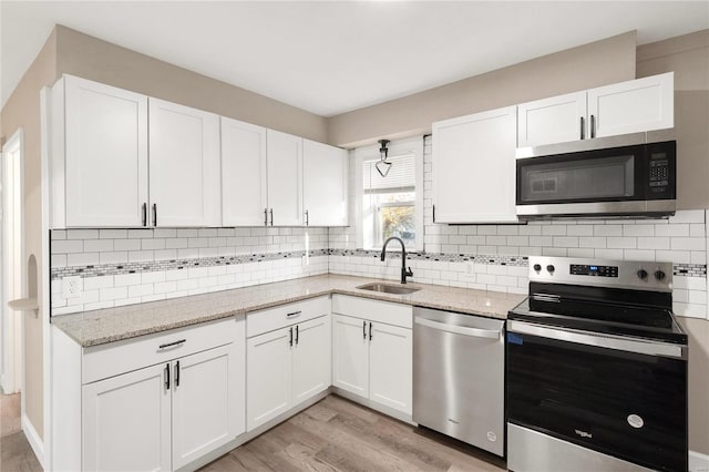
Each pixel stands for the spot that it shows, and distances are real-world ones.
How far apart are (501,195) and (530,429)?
57.1 inches

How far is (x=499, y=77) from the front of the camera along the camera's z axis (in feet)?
8.50

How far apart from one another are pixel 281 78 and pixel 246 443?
2.70m

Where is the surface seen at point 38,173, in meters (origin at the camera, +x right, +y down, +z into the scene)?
(-1.96, -0.39, 2.16)

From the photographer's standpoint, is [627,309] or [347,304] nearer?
[627,309]

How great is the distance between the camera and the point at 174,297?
2.58 meters

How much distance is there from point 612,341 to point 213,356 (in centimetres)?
219

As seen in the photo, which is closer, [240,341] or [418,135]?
[240,341]

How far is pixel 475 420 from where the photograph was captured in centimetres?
221

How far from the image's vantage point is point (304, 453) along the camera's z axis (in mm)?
2275

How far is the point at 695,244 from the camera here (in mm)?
2084

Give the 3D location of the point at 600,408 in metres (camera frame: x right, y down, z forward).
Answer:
(1.27, 0.89, 1.79)

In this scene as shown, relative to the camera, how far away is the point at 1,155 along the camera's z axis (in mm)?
3053

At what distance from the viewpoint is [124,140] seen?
2.05 meters

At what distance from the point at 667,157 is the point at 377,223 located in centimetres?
234

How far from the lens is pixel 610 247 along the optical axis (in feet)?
7.61

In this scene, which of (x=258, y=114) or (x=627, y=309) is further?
(x=258, y=114)

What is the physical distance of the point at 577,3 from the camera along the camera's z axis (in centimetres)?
184

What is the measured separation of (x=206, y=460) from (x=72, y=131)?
2.05m

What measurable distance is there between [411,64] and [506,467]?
273 cm

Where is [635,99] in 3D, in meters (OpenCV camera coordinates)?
(1.59, -0.78, 1.98)
